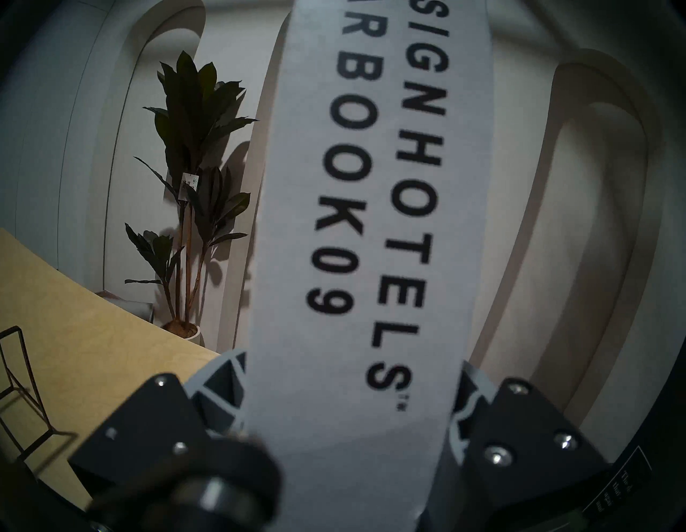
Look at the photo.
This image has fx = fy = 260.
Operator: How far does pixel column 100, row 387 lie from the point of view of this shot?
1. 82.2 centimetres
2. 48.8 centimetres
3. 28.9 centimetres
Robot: 3.
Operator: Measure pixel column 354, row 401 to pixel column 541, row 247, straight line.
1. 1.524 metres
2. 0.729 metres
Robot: 1.
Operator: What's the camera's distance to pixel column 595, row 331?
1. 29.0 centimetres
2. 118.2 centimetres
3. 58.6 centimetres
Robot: 2.
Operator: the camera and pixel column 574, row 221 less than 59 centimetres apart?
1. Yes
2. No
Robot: 2.
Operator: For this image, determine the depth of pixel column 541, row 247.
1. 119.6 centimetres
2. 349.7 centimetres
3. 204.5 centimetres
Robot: 1.
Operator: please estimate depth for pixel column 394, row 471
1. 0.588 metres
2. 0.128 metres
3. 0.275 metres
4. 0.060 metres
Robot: 4.
